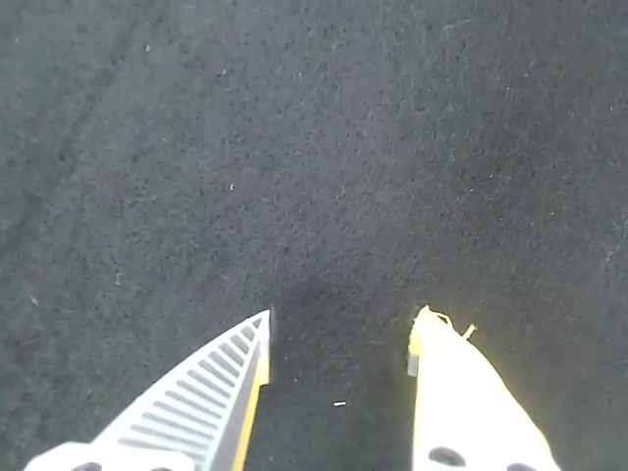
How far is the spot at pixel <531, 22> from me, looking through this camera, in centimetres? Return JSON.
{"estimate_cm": 15.2}
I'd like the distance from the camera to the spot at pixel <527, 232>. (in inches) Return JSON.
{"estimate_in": 6.2}
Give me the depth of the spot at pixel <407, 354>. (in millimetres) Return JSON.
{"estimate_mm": 148}
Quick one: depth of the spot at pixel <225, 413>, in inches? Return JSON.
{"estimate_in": 3.4}
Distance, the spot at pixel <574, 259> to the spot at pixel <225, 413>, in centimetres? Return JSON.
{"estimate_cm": 13.7}
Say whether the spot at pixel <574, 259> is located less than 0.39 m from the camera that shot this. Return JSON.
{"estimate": true}
